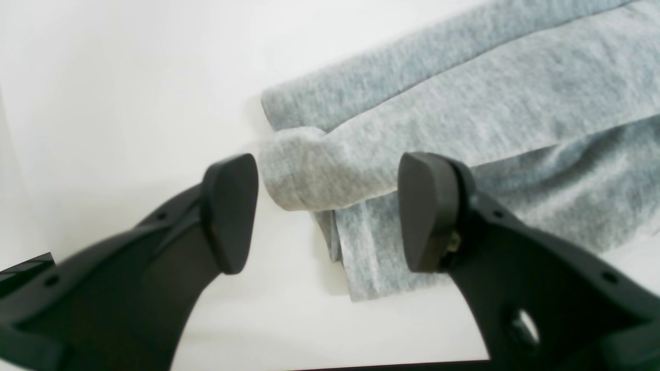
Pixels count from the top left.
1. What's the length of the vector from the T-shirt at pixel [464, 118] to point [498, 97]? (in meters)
Approximately 0.018 meters
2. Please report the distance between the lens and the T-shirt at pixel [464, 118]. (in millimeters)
Approximately 137 millimeters
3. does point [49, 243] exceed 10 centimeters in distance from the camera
Yes
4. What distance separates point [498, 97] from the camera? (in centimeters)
Approximately 13.5 centimeters
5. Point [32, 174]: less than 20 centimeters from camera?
No
